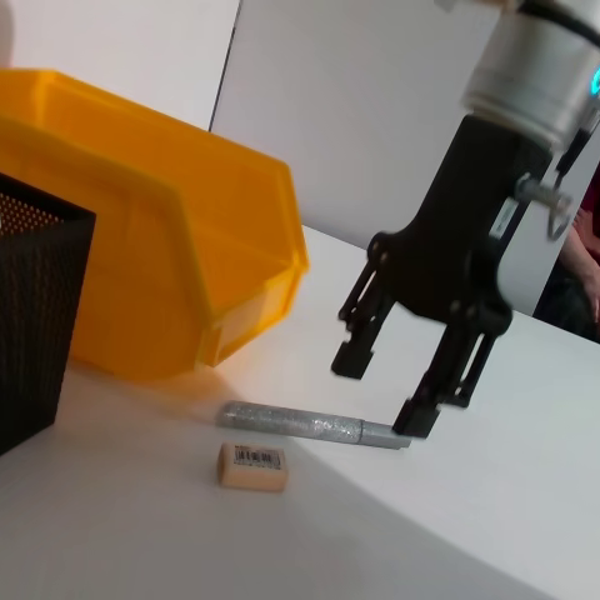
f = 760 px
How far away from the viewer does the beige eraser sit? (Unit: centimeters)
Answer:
37.1
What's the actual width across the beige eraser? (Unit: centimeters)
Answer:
2.2
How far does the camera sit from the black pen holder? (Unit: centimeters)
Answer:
31.6
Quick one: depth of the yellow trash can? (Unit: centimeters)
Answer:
39.0
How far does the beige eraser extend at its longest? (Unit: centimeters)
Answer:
3.4
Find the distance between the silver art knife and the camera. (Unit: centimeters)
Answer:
42.7
